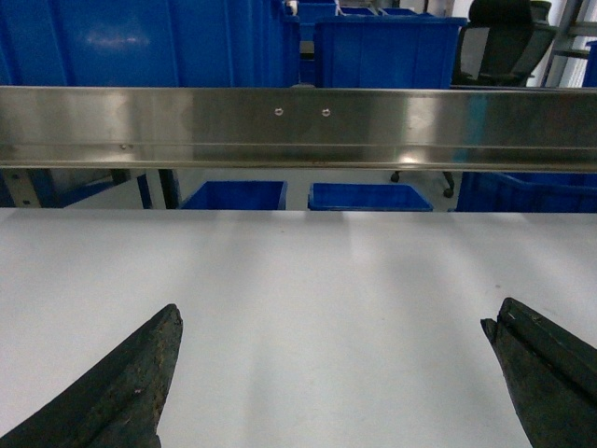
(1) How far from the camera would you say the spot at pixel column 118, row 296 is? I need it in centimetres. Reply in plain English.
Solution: The range from the camera to the spot at pixel column 118, row 296 is 40.6 centimetres.
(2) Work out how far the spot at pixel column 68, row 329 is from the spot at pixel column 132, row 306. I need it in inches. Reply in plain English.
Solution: A string stretched from the spot at pixel column 68, row 329 to the spot at pixel column 132, row 306 would measure 2.3 inches.
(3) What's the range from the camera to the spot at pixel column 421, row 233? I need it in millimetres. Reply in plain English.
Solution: The spot at pixel column 421, row 233 appears at a camera distance of 524 millimetres.
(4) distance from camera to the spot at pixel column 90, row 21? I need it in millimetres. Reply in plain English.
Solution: Seen from the camera, the spot at pixel column 90, row 21 lies at a depth of 418 millimetres.
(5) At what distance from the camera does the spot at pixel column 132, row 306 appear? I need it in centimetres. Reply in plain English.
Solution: The camera is separated from the spot at pixel column 132, row 306 by 39.2 centimetres.
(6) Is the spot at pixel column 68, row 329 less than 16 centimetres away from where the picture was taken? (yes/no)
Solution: no
